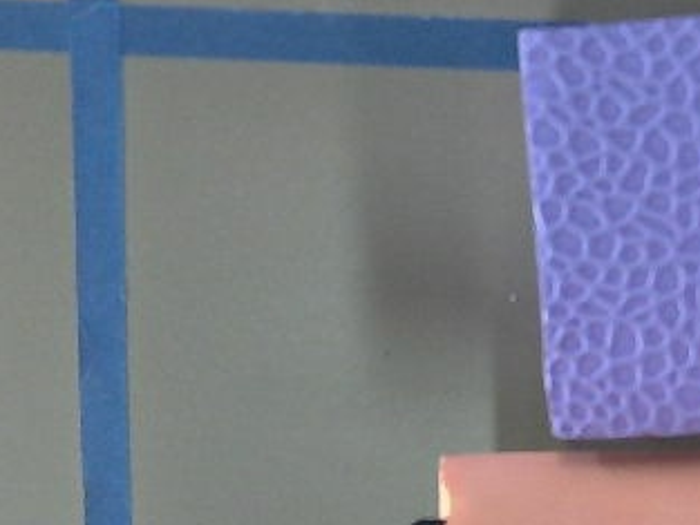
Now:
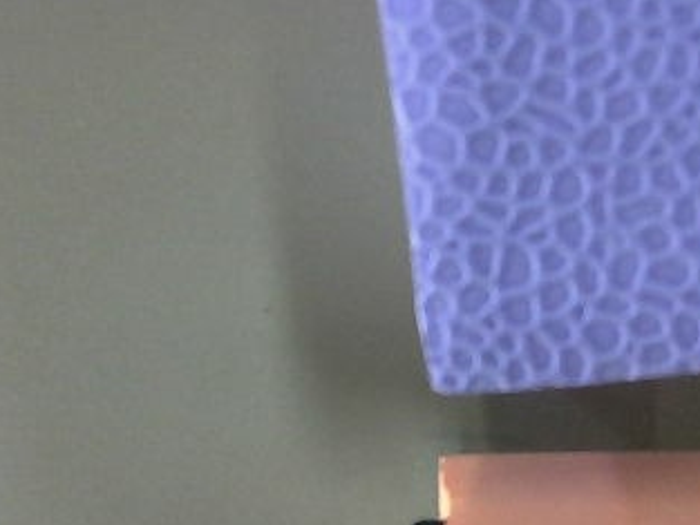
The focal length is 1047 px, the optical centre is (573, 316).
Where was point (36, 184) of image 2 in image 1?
[198, 242]
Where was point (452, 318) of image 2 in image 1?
[571, 379]
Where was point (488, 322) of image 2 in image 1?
[600, 383]
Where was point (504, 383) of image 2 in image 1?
[610, 431]
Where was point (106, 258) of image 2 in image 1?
[252, 306]
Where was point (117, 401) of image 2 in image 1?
[255, 427]
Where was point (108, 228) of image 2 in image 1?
[256, 281]
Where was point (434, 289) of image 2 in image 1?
[558, 356]
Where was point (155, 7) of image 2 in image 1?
[306, 99]
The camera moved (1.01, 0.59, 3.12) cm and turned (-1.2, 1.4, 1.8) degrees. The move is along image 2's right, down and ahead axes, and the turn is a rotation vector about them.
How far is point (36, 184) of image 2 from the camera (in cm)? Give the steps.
Same point in image 1: (198, 242)
Lens distortion: small
Corrected for the turn = (198, 242) rotated by (1.2, -1.4, -1.8) degrees = (166, 232)
Shift in x = 166 - 36 = 130 px
Pixels from centre = 166 - 573 = -407 px
Depth = (focal length * move right - pixels from centre * move ahead) / shift = (1047 * 1.01 - (-407) * 3.12) / 130 = (1057.47 - (-1269.84)) / 130 = 2327.31 / 130 = 17.9 cm
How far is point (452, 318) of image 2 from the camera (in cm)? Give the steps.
Same point in image 1: (571, 379)
Lens distortion: small
Corrected for the turn = (571, 379) rotated by (1.2, -1.4, -1.8) degrees = (547, 357)
Shift in x = 547 - 452 = 95 px
Pixels from centre = 547 - 573 = -26 px
Depth = (focal length * move right - pixels from centre * move ahead) / shift = (1047 * 1.01 - (-26) * 3.12) / 95 = (1057.47 - (-81.12)) / 95 = 1138.59 / 95 = 12.0 cm
